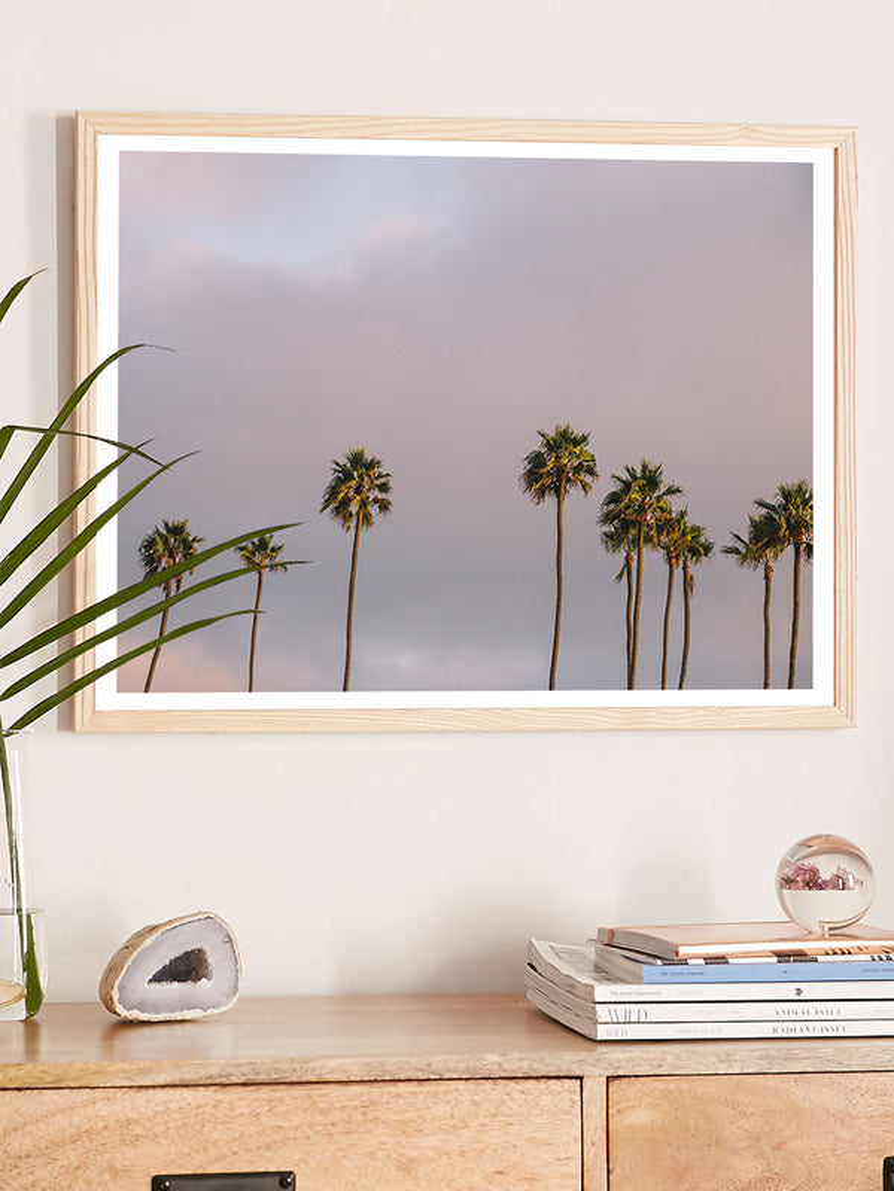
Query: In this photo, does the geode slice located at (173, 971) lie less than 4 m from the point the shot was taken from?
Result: yes
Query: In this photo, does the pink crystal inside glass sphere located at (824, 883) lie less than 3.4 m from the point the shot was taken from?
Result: yes
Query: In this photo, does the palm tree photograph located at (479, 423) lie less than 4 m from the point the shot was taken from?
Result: yes
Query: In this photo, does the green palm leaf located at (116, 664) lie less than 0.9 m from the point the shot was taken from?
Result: no
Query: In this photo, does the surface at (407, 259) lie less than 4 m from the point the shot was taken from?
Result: yes
